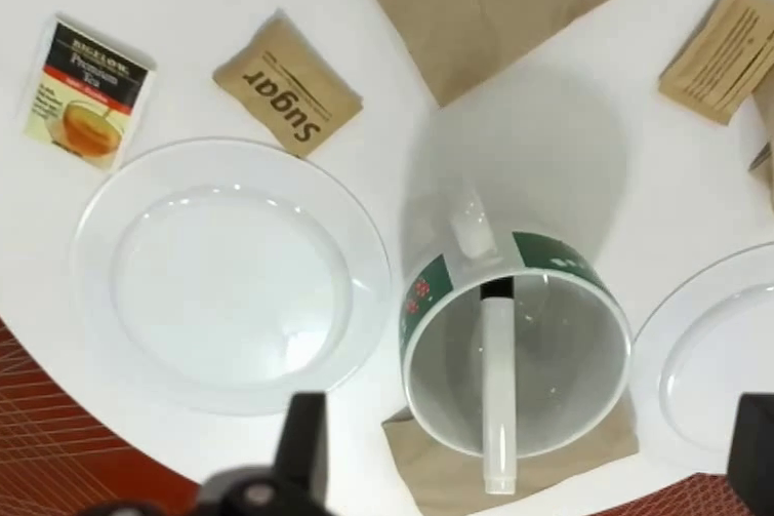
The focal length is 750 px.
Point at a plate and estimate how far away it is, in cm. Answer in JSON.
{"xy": [232, 265], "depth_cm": 43.3}
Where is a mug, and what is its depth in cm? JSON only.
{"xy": [569, 319], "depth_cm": 43.6}
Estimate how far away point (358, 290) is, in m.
0.45
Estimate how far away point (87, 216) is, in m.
0.41
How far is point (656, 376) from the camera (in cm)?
50.4
